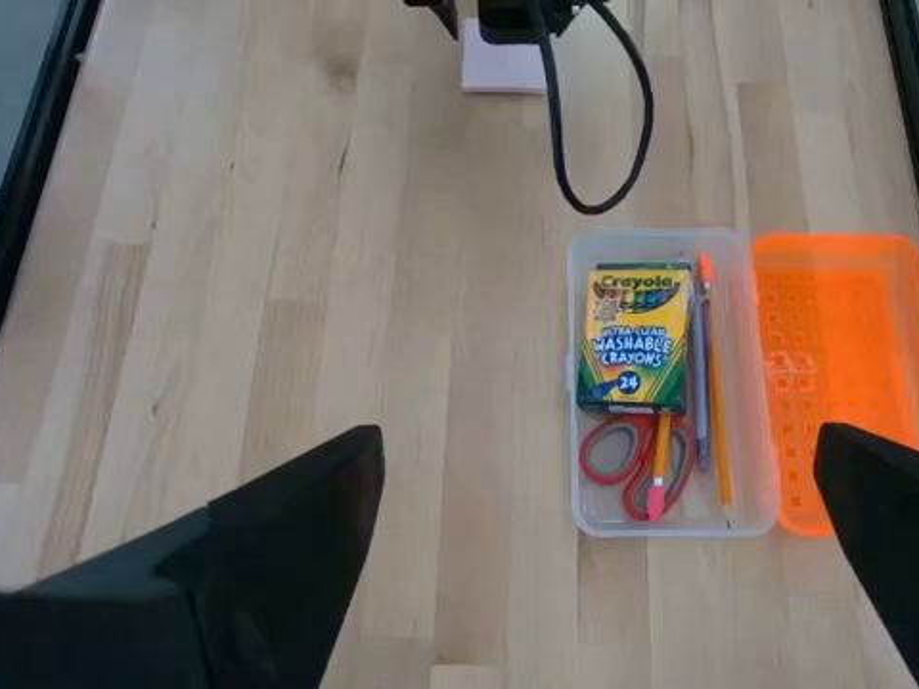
Input: right shift needed to reach the orange lid near (864, 374)?
Output: Yes
Input: Estimate how much forward motion is left before the fingertips draw level with the orange lid near (864, 374).
Output: Approx. 33.2 centimeters
